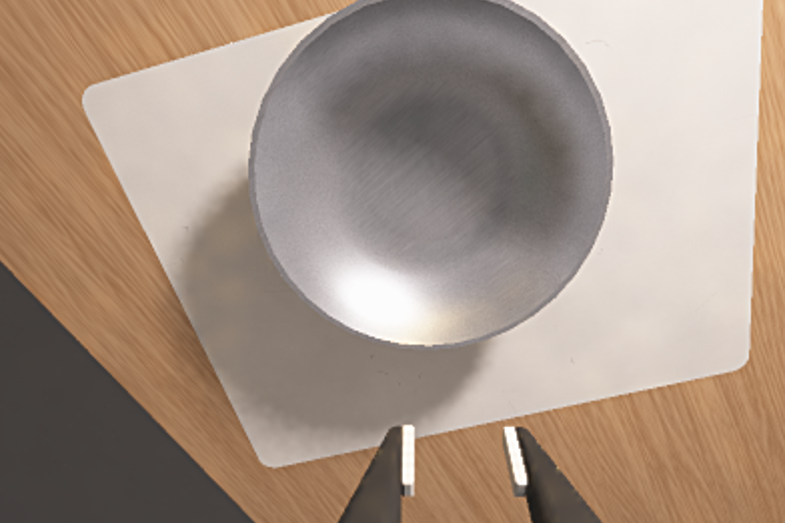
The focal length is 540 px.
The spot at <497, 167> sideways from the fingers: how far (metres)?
right: 0.035 metres
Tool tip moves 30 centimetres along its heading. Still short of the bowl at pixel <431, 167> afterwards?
no
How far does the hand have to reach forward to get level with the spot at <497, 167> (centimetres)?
20.1 centimetres
